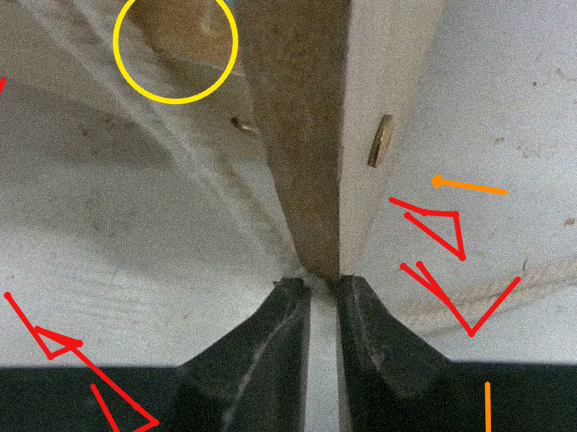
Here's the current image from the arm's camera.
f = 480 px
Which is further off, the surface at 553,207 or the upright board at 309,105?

surface at 553,207

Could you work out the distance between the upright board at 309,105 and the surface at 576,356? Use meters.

0.168

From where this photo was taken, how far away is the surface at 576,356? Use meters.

0.173

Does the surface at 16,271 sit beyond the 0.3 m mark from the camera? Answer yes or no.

no

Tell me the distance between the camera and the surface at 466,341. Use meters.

0.179

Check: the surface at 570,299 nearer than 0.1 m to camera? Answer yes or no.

no

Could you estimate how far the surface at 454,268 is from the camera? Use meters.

0.189

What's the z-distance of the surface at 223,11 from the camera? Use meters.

0.089

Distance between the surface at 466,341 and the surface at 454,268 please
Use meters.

0.029

